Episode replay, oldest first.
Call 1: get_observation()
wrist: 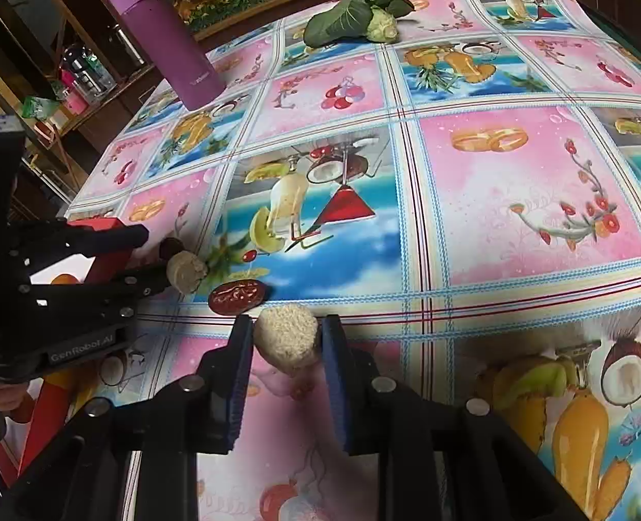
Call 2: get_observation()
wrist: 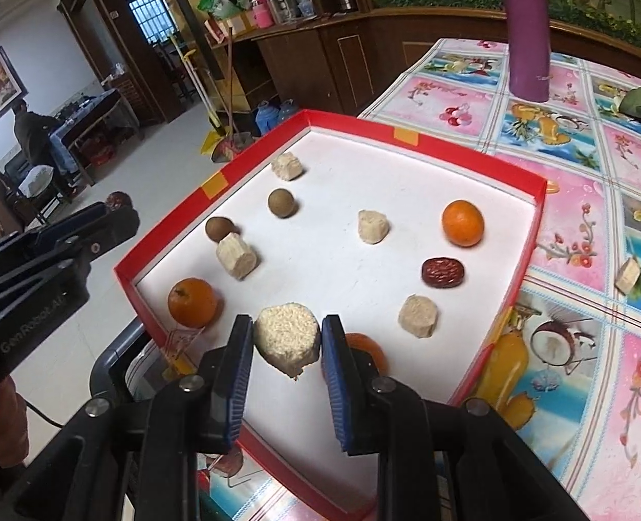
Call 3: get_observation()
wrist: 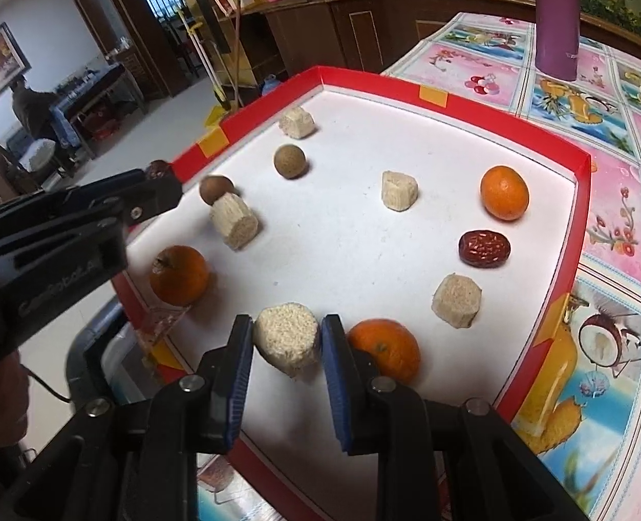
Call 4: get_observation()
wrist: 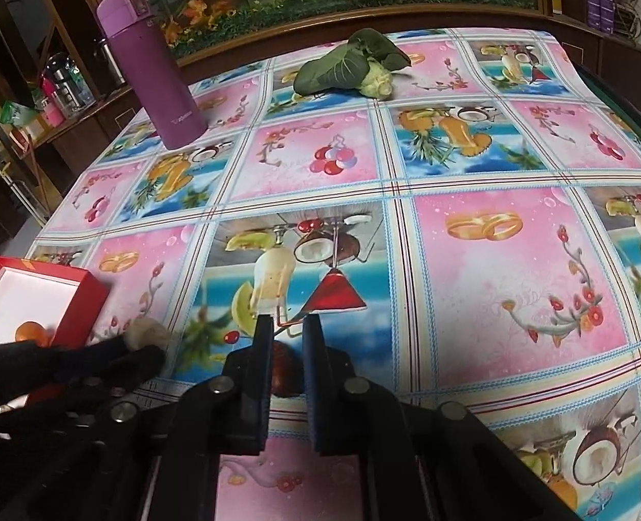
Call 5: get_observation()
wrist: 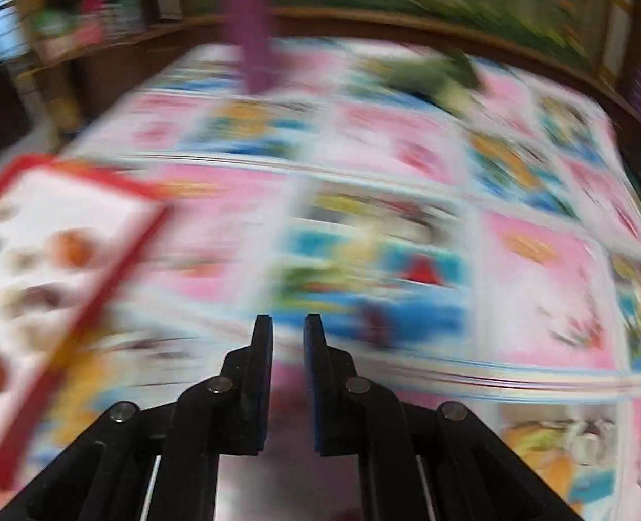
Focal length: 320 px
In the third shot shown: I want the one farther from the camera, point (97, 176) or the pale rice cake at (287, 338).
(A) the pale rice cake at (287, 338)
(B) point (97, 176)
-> B
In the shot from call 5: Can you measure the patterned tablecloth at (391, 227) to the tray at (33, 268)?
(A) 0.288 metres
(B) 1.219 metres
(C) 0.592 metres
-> A
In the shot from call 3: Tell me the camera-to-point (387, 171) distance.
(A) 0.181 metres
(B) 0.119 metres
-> A
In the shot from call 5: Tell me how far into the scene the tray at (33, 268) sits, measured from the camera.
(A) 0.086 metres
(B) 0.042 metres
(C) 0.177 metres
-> C
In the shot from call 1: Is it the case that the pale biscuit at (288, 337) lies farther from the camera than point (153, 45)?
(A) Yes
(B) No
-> B
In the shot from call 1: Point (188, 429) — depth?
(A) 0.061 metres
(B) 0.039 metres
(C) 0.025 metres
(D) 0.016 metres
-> A
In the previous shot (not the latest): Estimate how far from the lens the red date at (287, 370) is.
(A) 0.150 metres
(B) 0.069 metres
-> A
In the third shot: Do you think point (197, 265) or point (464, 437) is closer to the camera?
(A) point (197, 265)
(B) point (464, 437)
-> B
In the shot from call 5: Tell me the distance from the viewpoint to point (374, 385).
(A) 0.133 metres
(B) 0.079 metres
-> B
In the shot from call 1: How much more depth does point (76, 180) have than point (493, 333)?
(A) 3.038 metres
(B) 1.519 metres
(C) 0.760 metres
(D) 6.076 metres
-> B
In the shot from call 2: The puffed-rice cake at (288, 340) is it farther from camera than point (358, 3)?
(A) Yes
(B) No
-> B
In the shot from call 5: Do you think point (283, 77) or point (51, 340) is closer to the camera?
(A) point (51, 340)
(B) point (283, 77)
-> A
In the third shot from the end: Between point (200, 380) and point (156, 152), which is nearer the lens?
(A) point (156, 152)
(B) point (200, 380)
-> B
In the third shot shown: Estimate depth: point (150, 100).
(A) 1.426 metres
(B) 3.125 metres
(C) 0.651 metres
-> B
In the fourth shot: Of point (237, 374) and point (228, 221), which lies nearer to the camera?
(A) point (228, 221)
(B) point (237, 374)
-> B
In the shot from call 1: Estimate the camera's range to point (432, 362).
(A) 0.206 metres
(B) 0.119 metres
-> B
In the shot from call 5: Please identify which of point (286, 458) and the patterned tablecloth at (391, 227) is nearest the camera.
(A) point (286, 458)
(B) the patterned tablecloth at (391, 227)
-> A
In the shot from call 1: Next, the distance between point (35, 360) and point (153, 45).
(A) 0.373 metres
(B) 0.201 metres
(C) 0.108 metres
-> A
